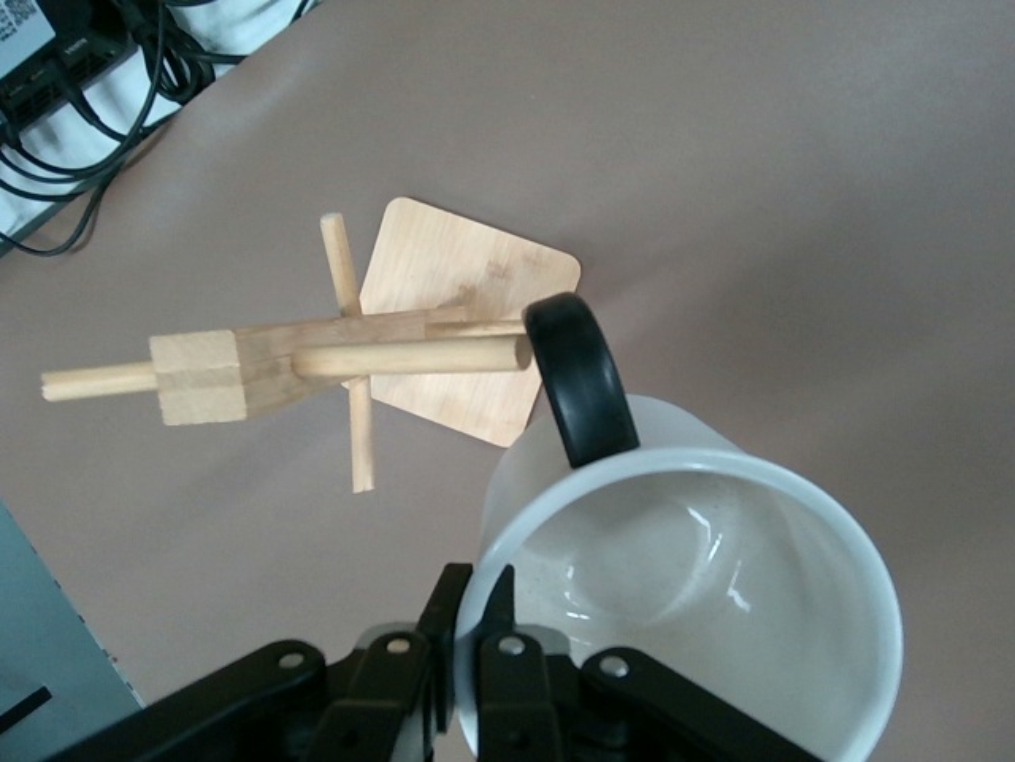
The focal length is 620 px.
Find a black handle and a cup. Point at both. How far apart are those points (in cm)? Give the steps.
Black handle: pixel (582, 384), depth ≈ 13.0 cm
Cup: pixel (654, 538), depth ≈ 21.1 cm
Offset in the image plane ≈ 6.2 cm
Depth offset = 21.1 − 13.0 = 8.1 cm
Distance = √(offset in the image plane² + depth offset²) = √(6.2² + 8.1²) = 10.2 cm
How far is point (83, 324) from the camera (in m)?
0.541
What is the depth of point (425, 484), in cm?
52.5
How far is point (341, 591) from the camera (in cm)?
54.9
